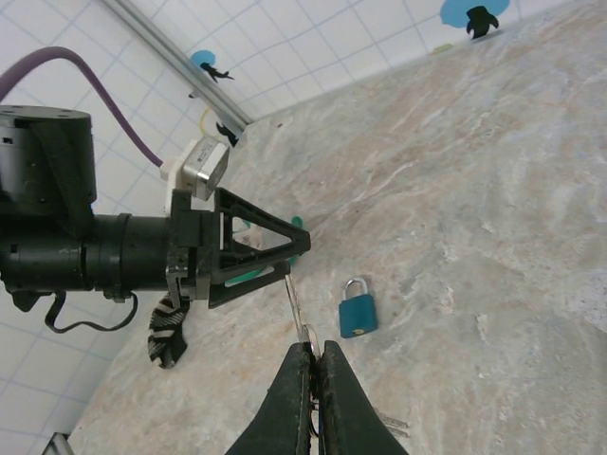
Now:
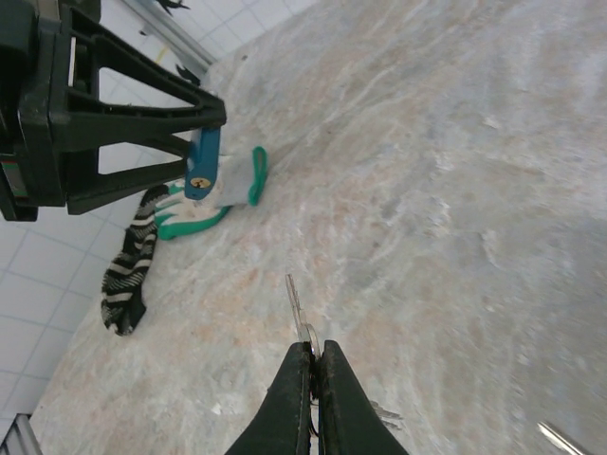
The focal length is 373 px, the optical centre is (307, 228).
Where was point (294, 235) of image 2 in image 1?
[326, 297]
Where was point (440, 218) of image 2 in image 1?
[446, 299]
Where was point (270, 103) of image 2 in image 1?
[304, 174]
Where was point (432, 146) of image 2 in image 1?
[441, 238]
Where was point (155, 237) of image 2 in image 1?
hidden
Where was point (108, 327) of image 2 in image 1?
[153, 360]
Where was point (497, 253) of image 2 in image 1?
[487, 333]
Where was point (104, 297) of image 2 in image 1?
[152, 333]
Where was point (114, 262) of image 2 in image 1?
[161, 302]
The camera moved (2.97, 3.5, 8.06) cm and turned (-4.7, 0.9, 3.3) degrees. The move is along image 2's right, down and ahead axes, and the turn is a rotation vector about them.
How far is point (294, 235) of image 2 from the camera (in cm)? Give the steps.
In image 1: (326, 297)
Lens distortion: small
Corrected for the turn = (326, 297) rotated by (4.7, -0.9, -3.3) degrees = (323, 265)
Shift in y = 265 - 235 = 30 px
Pixels from centre = 265 - 228 = 37 px
Depth = (focal length * move down - pixels from centre * move ahead) / shift = (373 * 3.5 - 37 * 8.06) / 30 = (1305.5 - 298.22) / 30 = 1007.28 / 30 = 33.6 cm
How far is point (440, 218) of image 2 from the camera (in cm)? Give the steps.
In image 1: (446, 299)
Lens distortion: small
Corrected for the turn = (446, 299) rotated by (4.7, -0.9, -3.3) degrees = (441, 260)
Shift in y = 260 - 218 = 42 px
Pixels from centre = 260 - 228 = 32 px
Depth = (focal length * move down - pixels from centre * move ahead) / shift = (373 * 3.5 - 32 * 8.06) / 42 = (1305.5 - 257.92) / 42 = 1047.58 / 42 = 24.9 cm
